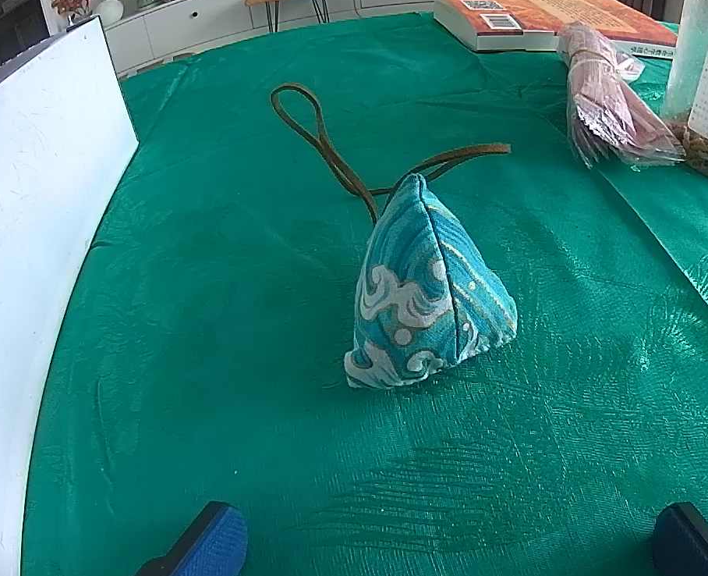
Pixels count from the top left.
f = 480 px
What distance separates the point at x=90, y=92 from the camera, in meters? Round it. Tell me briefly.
From the lens, the point at x=90, y=92 is about 0.22m away.

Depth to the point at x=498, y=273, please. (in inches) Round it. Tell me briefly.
In camera coordinates, the point at x=498, y=273 has a depth of 6in.

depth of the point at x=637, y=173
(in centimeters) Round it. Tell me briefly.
The z-distance from the camera to the point at x=637, y=173 is 19cm.

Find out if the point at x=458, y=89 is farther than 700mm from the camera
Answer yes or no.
No

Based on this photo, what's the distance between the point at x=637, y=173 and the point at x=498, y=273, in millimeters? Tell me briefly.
The straight-line distance between the point at x=637, y=173 and the point at x=498, y=273 is 101mm.

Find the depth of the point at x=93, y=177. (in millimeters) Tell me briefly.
Looking through the camera, the point at x=93, y=177 is about 223mm away.

